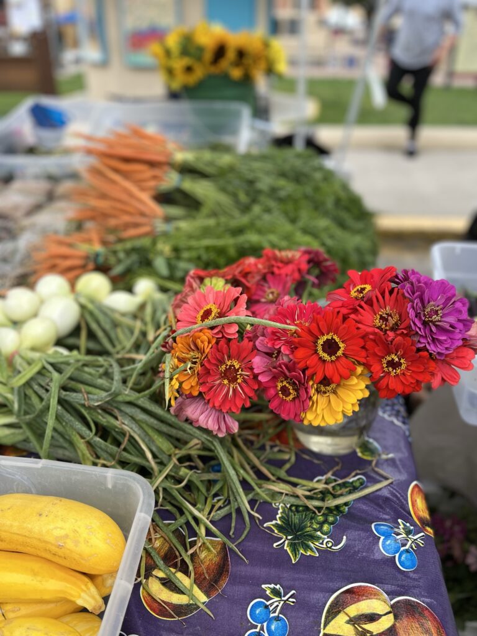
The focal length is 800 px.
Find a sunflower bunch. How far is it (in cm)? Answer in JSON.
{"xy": [215, 54], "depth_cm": 263.3}
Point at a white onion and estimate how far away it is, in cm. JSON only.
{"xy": [61, 313], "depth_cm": 144.2}
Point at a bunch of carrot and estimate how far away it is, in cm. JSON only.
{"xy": [69, 254], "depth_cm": 167.1}
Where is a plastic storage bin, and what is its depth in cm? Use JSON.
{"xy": [182, 122], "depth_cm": 258.7}
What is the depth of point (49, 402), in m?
1.276
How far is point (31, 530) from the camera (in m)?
1.150
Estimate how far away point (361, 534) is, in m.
1.217
